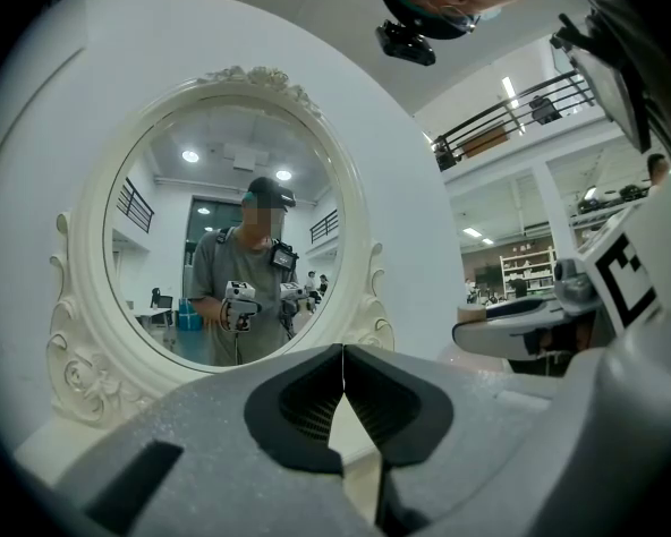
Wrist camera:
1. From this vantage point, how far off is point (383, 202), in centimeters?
44.8 centimeters.
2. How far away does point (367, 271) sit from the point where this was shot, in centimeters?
35.5 centimeters.
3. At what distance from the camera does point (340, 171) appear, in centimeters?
37.2 centimeters.
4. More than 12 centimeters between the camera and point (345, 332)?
Yep.
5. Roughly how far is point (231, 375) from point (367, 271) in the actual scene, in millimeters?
315 millimeters.
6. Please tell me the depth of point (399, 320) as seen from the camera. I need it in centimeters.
41.8 centimeters.
